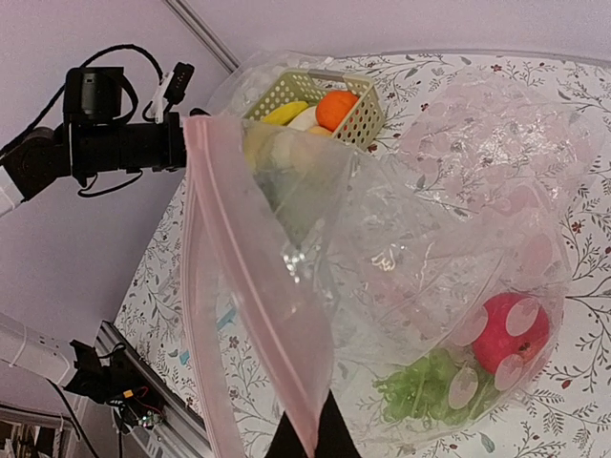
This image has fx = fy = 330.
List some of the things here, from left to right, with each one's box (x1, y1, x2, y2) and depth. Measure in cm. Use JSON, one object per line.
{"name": "green plastic basket", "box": [244, 69, 385, 150], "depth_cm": 43.9}
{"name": "yellow banana", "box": [262, 101, 308, 126], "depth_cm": 51.8}
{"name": "orange fruit", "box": [316, 91, 358, 132], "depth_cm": 44.8}
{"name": "red round fruit", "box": [473, 293, 550, 375], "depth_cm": 25.2}

